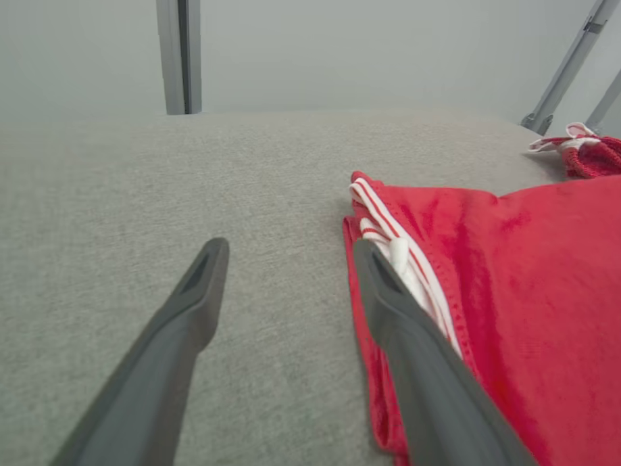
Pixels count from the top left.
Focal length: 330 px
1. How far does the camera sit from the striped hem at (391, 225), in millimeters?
about 178 millimeters
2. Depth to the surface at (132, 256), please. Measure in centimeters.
about 16.2 centimeters
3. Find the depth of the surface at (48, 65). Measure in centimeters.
about 46.3 centimeters
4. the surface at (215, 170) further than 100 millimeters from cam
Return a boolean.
true
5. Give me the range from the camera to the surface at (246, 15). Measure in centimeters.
about 54.7 centimeters
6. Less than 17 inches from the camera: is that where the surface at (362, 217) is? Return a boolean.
true
